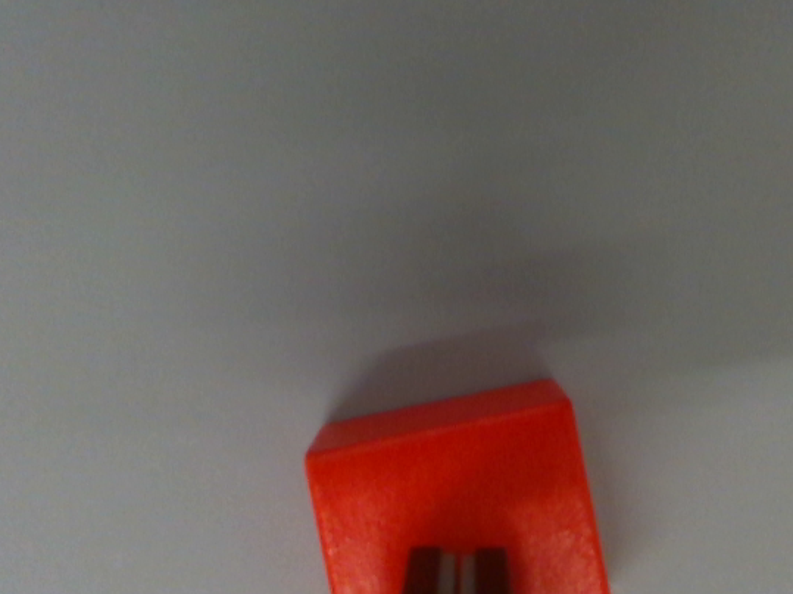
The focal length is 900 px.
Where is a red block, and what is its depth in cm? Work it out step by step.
Position in the image: (459, 475)
Edge pixels: (324, 549), (589, 495)
Size in pixels = √((589 − 324)² + (549 − 495)²) = 270 px
Physical size ≈ 4.4 cm
Distance = focal length × physical size ÷ size in pixels = 900 × 4.4 ÷ 270 = 14.7 cm
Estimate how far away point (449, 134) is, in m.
0.16
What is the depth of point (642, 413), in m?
0.17
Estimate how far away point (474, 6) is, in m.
0.16
